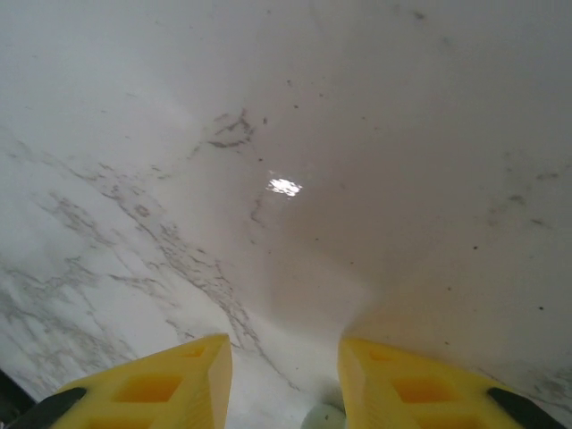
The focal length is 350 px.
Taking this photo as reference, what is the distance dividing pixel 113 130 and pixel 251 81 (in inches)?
1.91

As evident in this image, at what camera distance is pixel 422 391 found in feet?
0.23

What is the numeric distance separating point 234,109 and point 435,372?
2.69 inches

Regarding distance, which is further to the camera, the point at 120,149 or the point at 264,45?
the point at 120,149

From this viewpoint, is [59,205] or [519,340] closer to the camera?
[519,340]

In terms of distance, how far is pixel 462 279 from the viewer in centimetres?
6.7

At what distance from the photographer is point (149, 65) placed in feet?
0.26

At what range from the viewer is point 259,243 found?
88mm

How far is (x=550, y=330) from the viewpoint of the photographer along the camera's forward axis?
0.208ft

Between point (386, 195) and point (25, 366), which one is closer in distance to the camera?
point (386, 195)

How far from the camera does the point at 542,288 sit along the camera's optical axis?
6.1 cm

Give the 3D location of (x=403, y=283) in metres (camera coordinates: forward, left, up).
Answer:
(0.074, -0.024, -0.015)

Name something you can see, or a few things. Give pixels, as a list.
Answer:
- mint earbud (323,417)

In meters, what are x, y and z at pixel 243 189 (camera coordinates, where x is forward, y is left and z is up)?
(0.083, 0.010, 0.006)

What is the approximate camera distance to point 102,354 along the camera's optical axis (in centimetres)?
16.5

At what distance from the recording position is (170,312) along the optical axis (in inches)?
4.78

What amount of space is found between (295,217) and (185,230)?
0.121 feet
